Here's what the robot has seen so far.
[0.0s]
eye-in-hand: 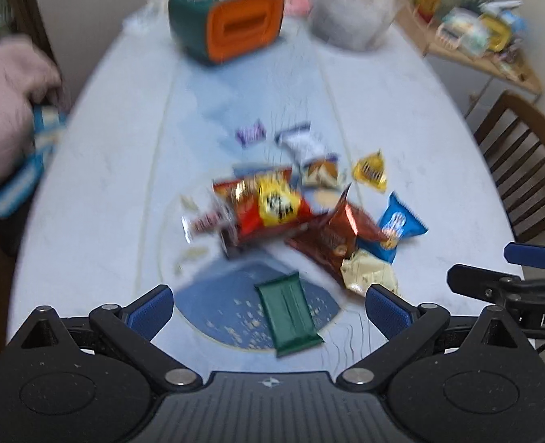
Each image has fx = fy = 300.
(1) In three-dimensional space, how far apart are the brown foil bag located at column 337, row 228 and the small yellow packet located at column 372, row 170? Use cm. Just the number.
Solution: 14.0
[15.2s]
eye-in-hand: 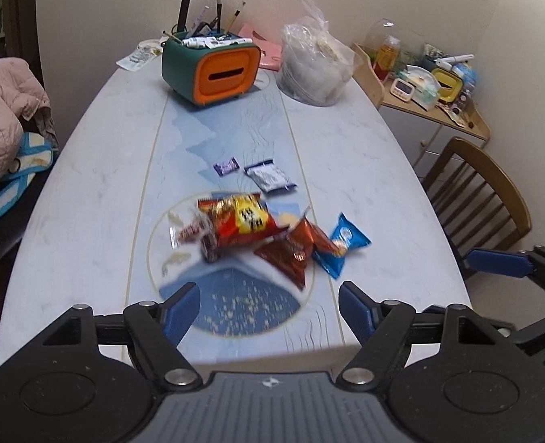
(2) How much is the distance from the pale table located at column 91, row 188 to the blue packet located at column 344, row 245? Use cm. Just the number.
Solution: 42.4
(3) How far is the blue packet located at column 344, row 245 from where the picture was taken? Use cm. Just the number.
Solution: 45.6
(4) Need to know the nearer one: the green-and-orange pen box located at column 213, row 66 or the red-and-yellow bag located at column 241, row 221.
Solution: red-and-yellow bag
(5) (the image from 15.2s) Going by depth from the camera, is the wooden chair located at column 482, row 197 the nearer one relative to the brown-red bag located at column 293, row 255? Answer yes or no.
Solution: No.
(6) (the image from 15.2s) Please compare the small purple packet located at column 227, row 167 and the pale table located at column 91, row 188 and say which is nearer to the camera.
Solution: pale table
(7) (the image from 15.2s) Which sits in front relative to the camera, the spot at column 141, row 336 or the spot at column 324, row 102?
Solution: spot at column 141, row 336
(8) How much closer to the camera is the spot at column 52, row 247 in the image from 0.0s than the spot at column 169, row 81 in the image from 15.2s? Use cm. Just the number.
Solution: 28.8
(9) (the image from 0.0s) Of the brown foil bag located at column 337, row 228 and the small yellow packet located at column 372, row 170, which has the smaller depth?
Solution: brown foil bag
